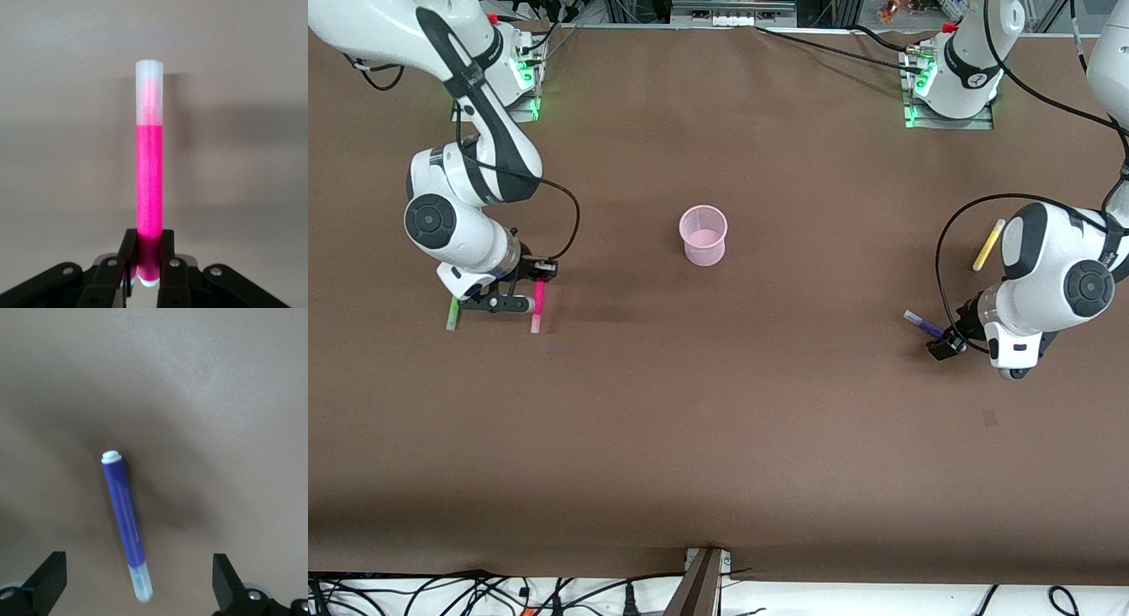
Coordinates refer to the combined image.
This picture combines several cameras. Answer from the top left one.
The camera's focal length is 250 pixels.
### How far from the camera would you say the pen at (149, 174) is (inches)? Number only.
5

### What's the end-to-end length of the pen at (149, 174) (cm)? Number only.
13

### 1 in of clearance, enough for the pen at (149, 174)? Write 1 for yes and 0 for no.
1

